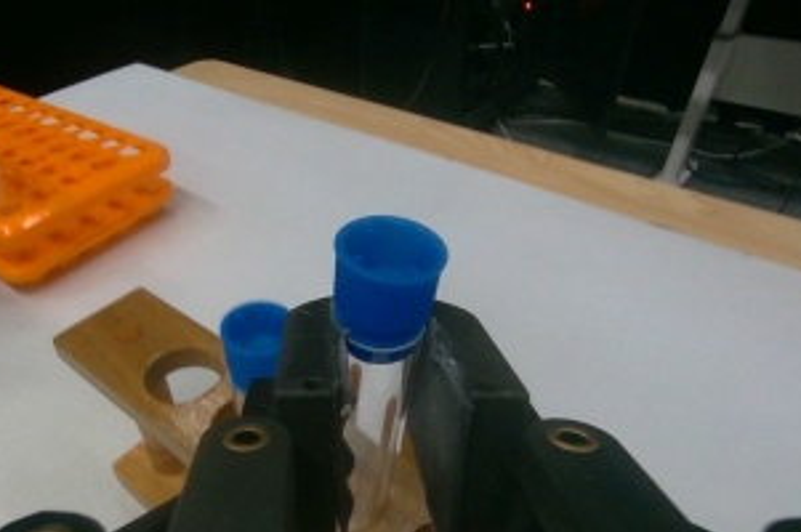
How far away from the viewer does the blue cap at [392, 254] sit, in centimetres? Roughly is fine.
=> 7 centimetres.
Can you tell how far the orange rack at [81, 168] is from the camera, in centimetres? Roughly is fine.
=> 35 centimetres.
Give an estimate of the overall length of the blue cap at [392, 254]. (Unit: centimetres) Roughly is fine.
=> 2 centimetres.
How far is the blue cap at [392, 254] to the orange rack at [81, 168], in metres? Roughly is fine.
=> 0.33 metres.
